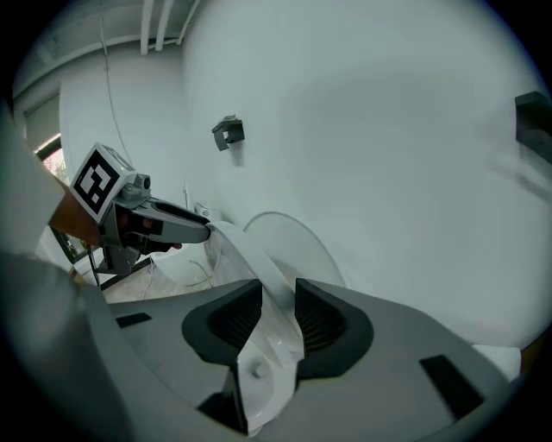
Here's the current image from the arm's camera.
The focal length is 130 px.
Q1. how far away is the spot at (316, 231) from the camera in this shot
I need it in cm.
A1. 53.3

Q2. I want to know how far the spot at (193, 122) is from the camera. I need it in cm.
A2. 100.6

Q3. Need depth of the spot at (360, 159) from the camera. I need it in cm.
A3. 30.8

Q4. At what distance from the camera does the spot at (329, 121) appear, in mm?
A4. 314

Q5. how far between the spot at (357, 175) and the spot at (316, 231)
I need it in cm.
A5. 27.6

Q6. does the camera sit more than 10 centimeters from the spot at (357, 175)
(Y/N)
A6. Y

